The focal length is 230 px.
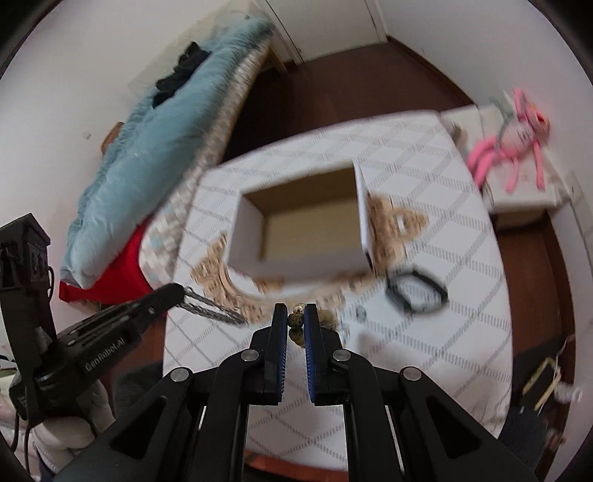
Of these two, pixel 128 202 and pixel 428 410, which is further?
pixel 128 202

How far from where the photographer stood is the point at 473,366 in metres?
0.17

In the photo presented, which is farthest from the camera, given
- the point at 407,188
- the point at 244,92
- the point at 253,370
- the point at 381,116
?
the point at 381,116

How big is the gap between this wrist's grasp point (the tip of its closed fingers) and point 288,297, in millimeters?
181

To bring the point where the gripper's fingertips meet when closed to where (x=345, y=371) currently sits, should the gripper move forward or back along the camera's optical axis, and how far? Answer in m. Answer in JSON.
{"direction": "back", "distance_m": 0.060}

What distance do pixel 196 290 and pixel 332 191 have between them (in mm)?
290

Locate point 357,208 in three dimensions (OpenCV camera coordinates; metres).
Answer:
(0.088, -0.061, 0.313)

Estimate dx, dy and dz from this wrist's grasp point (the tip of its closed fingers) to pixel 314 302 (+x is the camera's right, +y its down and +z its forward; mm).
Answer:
(25, 29, 160)

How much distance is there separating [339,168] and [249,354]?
252 mm

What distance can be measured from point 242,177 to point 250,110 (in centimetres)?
145.3

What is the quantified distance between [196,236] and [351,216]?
0.32 metres

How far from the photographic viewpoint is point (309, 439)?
0.710 ft

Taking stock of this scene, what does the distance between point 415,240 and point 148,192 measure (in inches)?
22.59

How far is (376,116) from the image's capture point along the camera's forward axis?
3.204ft

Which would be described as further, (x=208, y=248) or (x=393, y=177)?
(x=208, y=248)

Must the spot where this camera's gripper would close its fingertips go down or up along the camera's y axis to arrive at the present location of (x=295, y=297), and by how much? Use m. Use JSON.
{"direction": "down", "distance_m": 0.024}

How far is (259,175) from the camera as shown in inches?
17.12

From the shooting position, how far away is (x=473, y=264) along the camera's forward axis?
21.6 centimetres

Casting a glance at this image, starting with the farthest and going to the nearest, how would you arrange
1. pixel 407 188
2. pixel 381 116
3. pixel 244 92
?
pixel 381 116
pixel 244 92
pixel 407 188

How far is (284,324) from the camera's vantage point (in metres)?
0.10

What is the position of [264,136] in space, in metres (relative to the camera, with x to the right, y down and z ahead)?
(-0.184, -0.712, 1.271)

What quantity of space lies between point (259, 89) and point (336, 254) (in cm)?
208.0

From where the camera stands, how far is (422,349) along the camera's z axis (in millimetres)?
212

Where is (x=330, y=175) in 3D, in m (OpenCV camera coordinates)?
(0.047, -0.099, 0.285)

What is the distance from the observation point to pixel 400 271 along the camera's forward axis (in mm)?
257

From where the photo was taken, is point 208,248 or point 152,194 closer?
point 208,248

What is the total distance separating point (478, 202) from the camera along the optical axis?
0.770 ft
